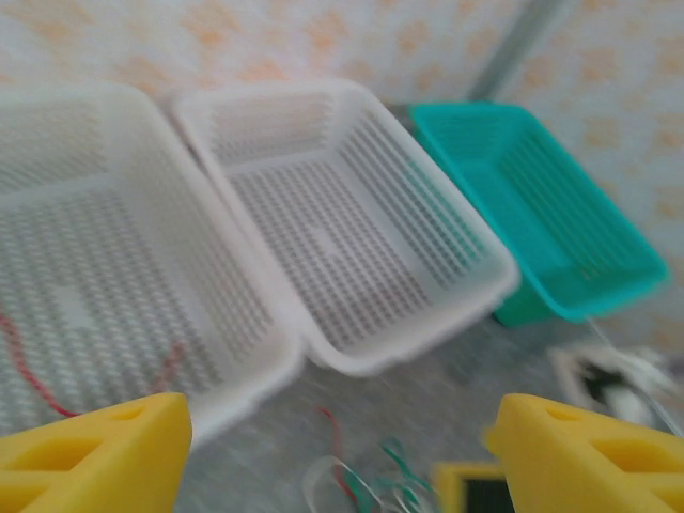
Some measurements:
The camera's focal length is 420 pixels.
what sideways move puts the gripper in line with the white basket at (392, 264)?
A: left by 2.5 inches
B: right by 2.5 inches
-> B: right by 2.5 inches
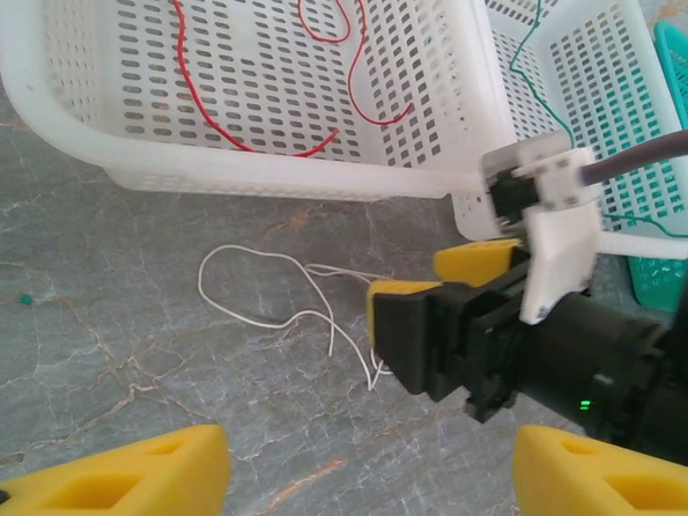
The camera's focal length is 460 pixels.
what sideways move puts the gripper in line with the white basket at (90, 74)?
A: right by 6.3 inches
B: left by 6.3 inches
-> B: left by 6.3 inches
